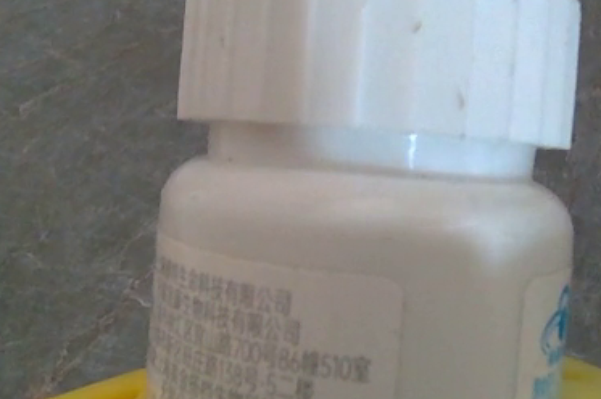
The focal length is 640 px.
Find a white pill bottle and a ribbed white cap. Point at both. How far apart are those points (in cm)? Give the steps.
White pill bottle: pixel (364, 296), depth ≈ 5.1 cm
Ribbed white cap: pixel (376, 45), depth ≈ 5.2 cm
Gap across the image ≈ 2.0 cm
Depth gap = 5.2 − 5.1 = 0.1 cm
Straight-line distance = √(gap across the image² + depth gap²) = √(2.0² + 0.1²) = 2.0 cm
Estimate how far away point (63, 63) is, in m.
0.442
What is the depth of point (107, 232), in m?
0.332
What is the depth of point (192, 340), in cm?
5.7
